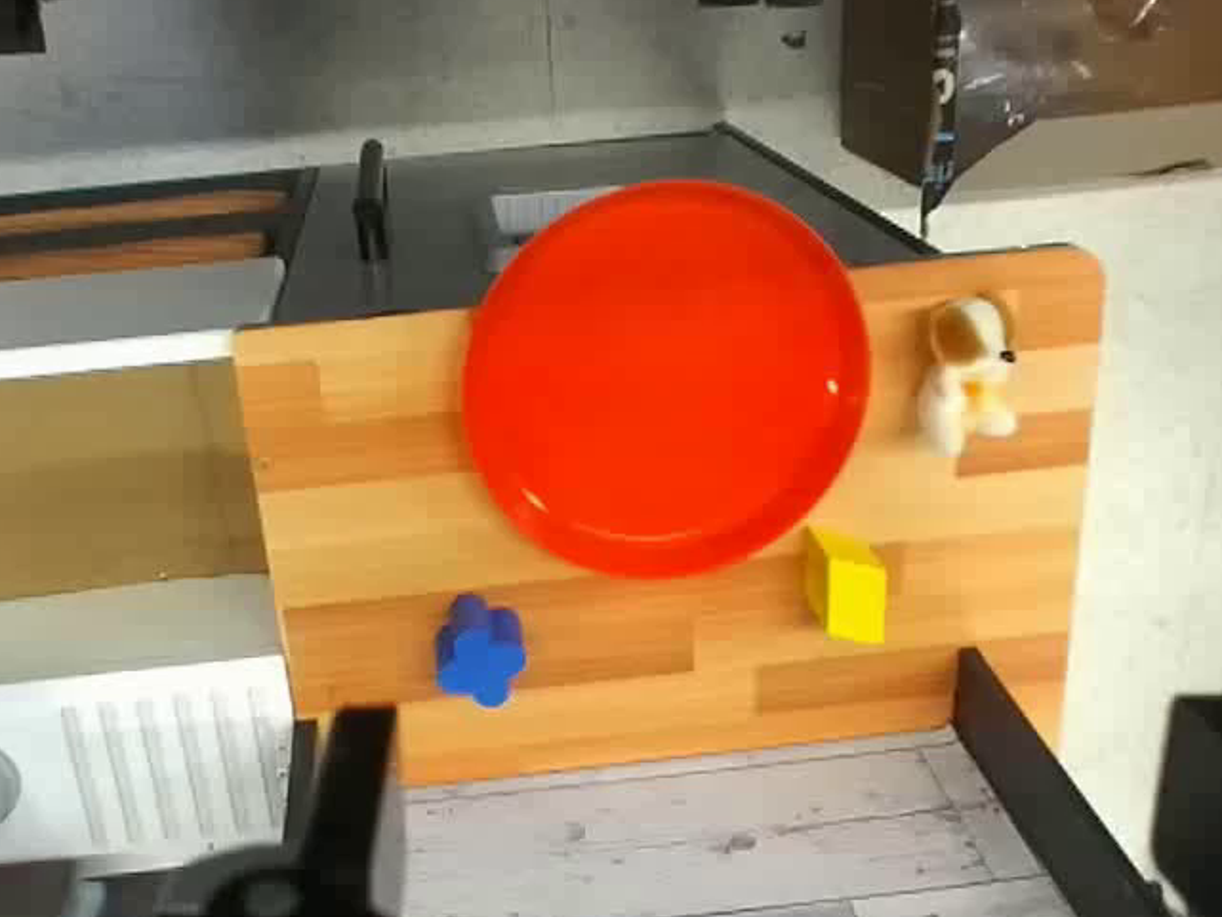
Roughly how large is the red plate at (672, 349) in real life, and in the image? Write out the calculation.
Actual size ≈ 17.8 cm
Edges: (464, 379), (868, 379)
Size in the image = 868 − 464 = 404 px
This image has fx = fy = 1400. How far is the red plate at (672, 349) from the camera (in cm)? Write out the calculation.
Depth = focal length × actual size / size in the image = 1400 × 17.8 / 404 = 61.7 cm
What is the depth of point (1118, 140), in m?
0.86
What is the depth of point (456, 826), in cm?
68.0
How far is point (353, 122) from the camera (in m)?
1.09
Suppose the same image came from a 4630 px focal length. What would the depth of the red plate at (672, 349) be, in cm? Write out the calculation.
Depth = focal length × actual size / size in the image = 4630 × 17.8 / 404 = 204.0 cm
